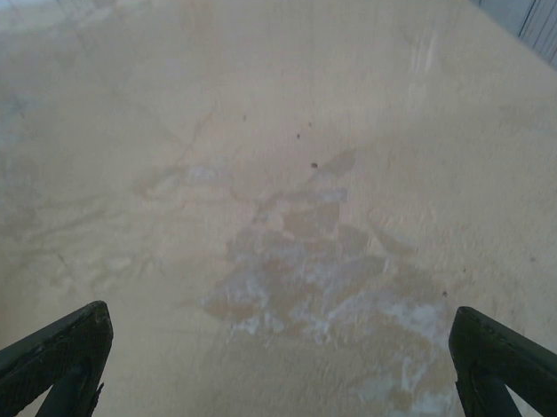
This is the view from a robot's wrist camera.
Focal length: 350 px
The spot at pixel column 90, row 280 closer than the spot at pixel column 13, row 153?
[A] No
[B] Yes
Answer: B
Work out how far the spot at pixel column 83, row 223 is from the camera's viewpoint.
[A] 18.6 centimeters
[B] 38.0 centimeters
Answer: A
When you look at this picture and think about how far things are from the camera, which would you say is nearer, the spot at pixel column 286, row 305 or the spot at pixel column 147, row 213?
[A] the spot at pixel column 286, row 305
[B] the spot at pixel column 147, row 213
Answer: A
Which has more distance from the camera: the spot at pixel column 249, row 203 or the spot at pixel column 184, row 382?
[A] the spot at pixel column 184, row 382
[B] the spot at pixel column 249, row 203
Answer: B
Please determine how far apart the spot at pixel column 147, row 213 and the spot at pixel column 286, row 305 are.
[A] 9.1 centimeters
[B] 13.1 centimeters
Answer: A
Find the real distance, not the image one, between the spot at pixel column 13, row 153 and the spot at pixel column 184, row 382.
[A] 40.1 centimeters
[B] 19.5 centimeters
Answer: B
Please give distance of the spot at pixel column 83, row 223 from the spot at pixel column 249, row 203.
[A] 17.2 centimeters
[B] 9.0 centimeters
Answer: B
